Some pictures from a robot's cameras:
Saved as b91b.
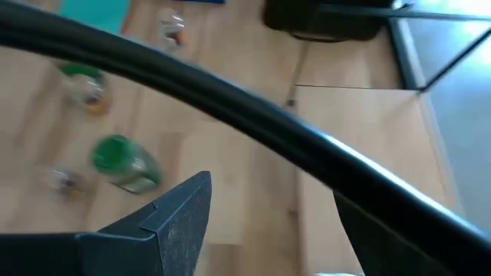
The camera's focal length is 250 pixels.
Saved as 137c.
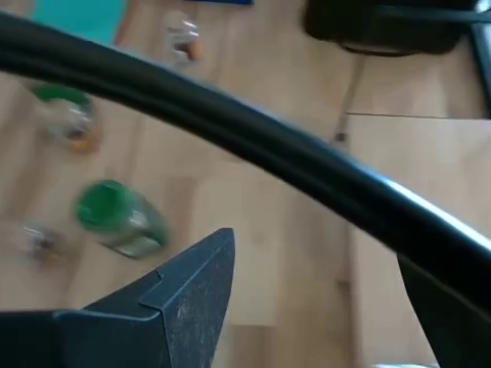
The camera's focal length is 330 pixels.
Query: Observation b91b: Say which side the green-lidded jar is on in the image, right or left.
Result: left
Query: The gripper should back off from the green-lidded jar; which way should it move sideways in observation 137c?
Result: right
